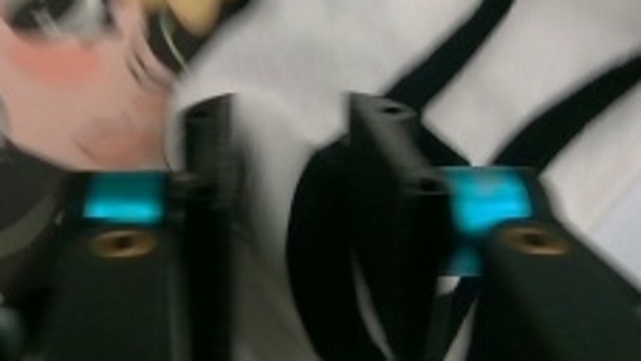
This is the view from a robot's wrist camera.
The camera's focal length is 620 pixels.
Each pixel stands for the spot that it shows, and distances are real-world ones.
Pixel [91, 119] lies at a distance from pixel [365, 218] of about 6cm.
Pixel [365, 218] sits 9cm from the camera.
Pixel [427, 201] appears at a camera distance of 8cm.
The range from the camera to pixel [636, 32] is 17cm.
